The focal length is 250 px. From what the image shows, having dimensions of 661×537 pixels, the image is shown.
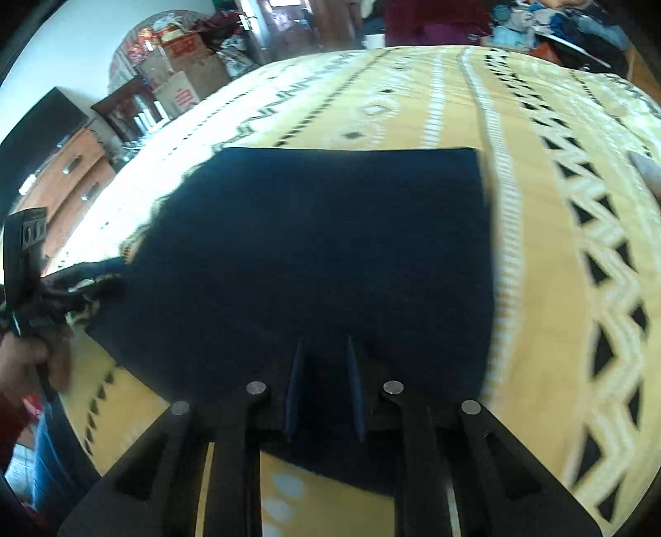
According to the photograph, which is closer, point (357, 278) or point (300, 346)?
point (300, 346)

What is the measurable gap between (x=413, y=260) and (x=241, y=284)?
4.08 inches

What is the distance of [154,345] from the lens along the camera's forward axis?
0.458ft

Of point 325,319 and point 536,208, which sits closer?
point 325,319

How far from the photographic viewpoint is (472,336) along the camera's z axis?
4.27 inches

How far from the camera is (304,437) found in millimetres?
102

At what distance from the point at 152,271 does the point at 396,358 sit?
197 mm

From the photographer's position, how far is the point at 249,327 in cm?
13.6

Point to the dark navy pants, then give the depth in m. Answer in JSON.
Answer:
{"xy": [322, 256], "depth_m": 0.151}

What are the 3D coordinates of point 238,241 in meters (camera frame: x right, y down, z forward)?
(-0.066, -0.025, 0.174)

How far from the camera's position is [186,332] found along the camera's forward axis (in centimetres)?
14.1

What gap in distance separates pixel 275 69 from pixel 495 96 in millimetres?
831

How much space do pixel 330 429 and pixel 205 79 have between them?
73.30 inches

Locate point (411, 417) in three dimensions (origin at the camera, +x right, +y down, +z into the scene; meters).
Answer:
(0.024, 0.041, 0.064)

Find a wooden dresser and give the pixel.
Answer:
(70, 174)

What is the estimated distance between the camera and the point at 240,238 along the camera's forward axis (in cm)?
17.5

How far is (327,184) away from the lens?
185 millimetres

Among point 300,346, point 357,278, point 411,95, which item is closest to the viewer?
point 300,346

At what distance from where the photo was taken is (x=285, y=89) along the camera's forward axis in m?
0.494

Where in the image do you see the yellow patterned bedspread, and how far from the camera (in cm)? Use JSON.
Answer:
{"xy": [545, 231], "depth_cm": 15.5}
